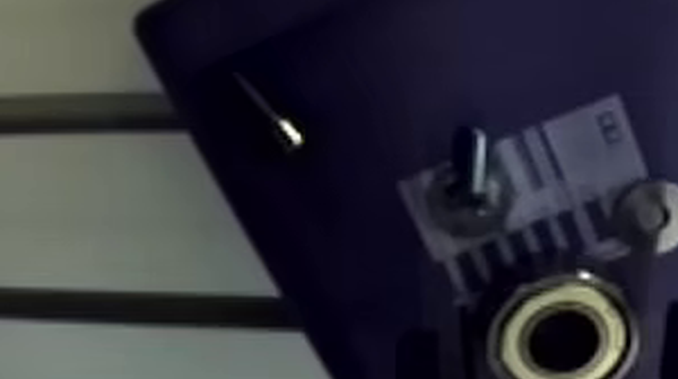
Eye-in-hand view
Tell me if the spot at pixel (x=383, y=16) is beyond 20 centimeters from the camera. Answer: No.
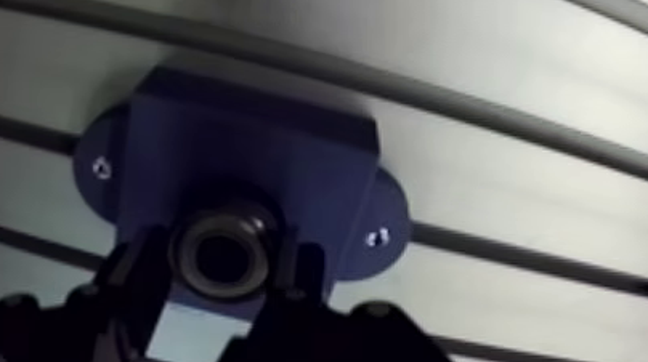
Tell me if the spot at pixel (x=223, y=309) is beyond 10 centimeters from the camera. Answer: Yes.
